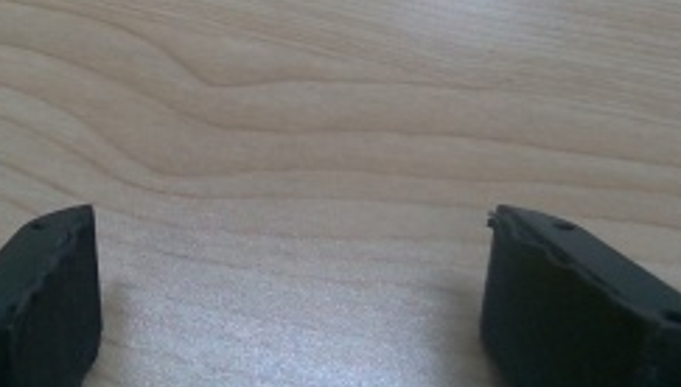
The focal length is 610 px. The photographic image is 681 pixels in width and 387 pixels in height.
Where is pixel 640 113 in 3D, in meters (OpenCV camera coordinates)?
(0.065, -0.017, 0.147)

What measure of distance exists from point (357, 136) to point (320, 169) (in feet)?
0.039

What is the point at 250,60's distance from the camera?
140 mm

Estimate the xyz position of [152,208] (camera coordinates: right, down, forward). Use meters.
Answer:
(-0.037, 0.003, 0.117)

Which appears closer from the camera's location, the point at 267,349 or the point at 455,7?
the point at 267,349

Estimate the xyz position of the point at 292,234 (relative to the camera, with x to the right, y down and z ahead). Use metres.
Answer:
(-0.010, 0.008, 0.119)

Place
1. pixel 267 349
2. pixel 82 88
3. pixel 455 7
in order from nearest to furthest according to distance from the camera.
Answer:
pixel 267 349 < pixel 82 88 < pixel 455 7

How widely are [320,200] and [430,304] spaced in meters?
0.029

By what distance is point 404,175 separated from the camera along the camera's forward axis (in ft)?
0.426

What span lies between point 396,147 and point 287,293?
0.041m

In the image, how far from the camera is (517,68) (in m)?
0.149

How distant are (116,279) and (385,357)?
0.051m

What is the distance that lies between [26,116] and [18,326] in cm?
7.8

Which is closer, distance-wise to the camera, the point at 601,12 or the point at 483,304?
the point at 483,304

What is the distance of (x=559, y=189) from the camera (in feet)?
0.438

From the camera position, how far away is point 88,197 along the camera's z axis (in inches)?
4.57

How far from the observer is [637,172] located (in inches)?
5.46

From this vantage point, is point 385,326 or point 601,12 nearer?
point 385,326

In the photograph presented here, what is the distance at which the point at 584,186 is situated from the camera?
0.135 meters

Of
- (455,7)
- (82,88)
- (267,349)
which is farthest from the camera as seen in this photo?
(455,7)

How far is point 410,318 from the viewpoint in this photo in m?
0.114

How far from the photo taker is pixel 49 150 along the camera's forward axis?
121mm
